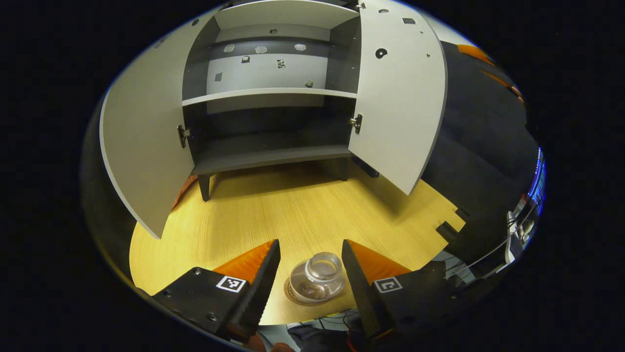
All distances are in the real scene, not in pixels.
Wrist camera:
As the crow flies, the spot at pixel (198, 154) to the spot at pixel (219, 88) is 315 mm.
As the crow flies, the spot at pixel (264, 255) to the spot at pixel (276, 217) is 251 mm.
As the crow flies, the spot at pixel (338, 208) to the spot at pixel (294, 84) is 545 mm.
Measured from the camera, the closer of the spot at pixel (276, 217) and the spot at pixel (294, 84) is the spot at pixel (276, 217).
Measured from the camera, the spot at pixel (338, 208) is 390 mm away.
From where the picture was taken, the spot at pixel (264, 255) is about 111 mm away.
